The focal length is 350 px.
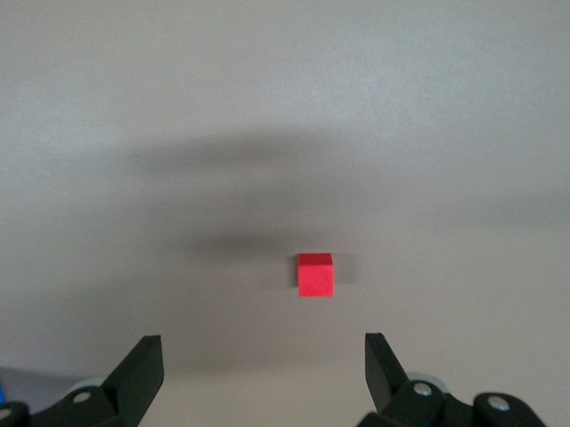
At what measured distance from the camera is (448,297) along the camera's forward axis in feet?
1.233

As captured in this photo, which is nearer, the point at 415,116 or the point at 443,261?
the point at 415,116

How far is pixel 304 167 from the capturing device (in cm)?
34.7

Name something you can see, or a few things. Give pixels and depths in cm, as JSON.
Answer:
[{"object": "red cube", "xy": [316, 275], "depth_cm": 34.3}]

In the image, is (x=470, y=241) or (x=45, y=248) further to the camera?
(x=45, y=248)

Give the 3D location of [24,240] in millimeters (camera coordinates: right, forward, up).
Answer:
(-298, 387, -29)

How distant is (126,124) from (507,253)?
0.414 m

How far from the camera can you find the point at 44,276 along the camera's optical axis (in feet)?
1.306

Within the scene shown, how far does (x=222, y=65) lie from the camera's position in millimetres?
325

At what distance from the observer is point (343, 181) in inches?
13.71

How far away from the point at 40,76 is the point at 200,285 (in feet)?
0.875

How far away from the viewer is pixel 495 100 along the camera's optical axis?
0.319 m

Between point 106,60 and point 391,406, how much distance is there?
37.0 cm

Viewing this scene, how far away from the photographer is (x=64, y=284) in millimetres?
400

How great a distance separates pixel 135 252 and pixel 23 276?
144 mm

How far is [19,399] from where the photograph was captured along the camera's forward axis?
0.450 meters

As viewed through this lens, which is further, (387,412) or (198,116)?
(198,116)

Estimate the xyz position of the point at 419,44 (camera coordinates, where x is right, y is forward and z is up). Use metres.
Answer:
(0.120, 0.310, 0.155)
